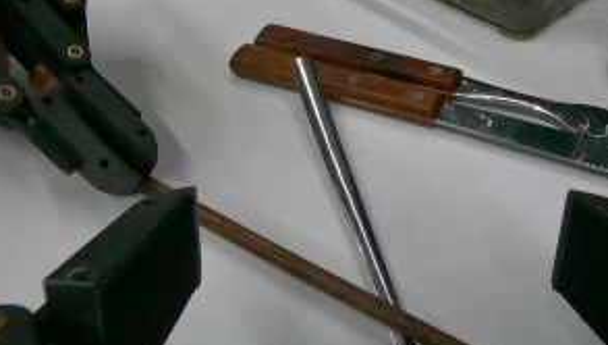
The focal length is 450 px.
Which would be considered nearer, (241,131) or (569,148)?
(569,148)

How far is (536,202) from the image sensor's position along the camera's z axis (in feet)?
0.489

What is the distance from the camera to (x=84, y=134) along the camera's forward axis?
158 millimetres

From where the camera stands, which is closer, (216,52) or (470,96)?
(470,96)

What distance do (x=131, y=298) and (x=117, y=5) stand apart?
256 mm

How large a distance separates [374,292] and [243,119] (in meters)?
0.096

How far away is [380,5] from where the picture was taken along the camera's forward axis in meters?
0.241

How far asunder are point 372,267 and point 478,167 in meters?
0.057

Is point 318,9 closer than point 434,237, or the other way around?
point 434,237

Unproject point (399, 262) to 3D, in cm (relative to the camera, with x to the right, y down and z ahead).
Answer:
(3.1, 2.9, 14.2)

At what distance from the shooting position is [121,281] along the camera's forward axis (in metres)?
0.066

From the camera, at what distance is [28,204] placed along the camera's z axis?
181 millimetres

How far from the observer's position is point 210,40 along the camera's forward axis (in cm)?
24.0

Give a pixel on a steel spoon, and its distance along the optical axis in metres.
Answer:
(339,171), 0.167 metres

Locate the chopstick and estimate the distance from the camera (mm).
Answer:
[308, 275], 142 mm

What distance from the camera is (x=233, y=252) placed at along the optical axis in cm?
15.3

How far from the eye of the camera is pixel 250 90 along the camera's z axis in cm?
20.9

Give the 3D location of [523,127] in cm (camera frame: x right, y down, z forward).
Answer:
(8.3, -1.7, 16.5)

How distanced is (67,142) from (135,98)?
65 millimetres
